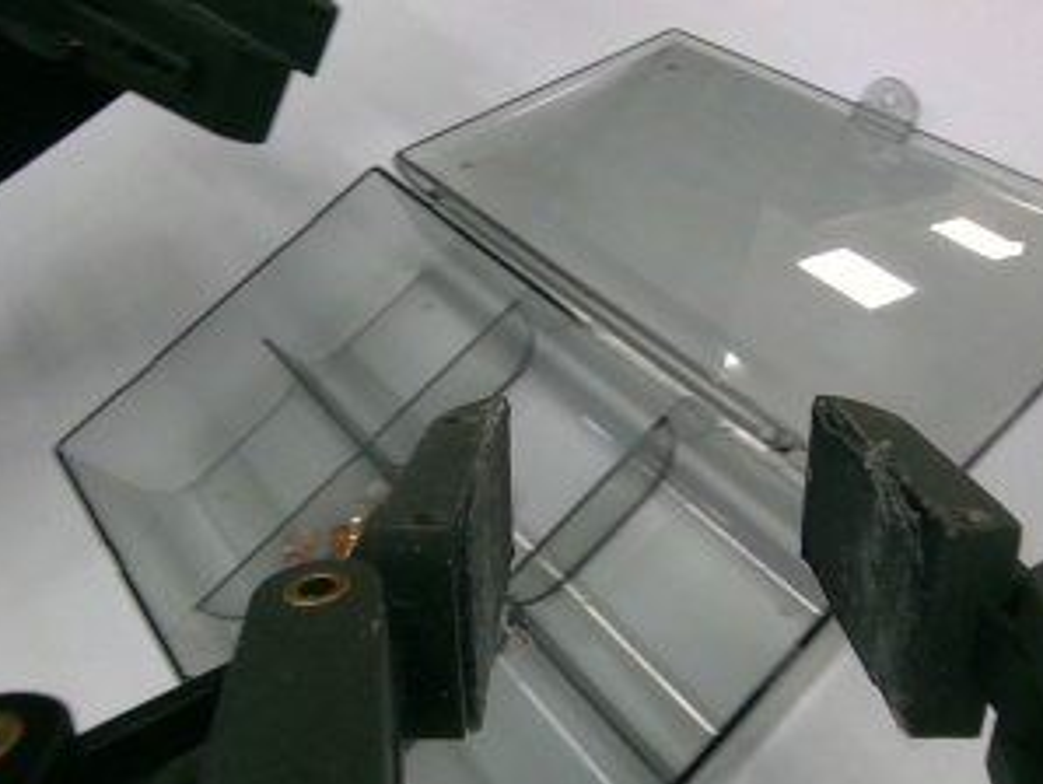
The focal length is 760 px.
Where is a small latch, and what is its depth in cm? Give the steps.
Pixel: (887, 110)
Endpoints: (865, 95), (915, 120)
Span in pixels = √((915 - 865)² + (120 - 95)²) = 56 px
Actual span ≈ 1.9 cm
Distance = focal length × actual span / span in pixels = 760 × 1.9 / 56 = 25.8 cm
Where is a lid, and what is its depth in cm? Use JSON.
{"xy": [810, 253], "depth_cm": 22.8}
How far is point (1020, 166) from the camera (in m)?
0.223
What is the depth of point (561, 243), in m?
0.255
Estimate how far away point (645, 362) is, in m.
0.175
